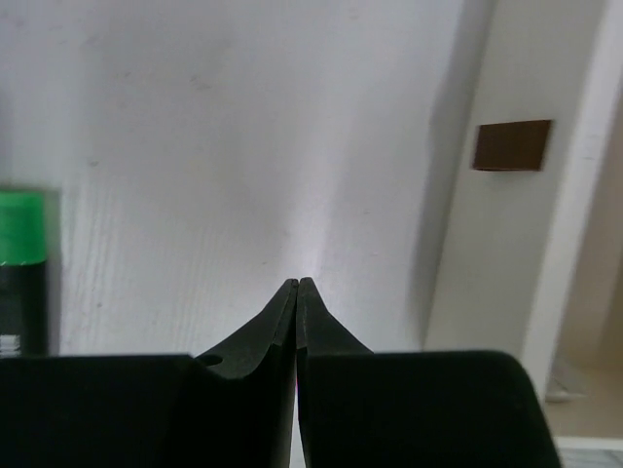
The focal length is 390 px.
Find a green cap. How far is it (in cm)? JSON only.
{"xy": [22, 229], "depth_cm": 17.3}
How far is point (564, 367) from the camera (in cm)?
21.2
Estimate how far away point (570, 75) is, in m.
0.14
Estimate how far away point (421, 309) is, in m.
0.23
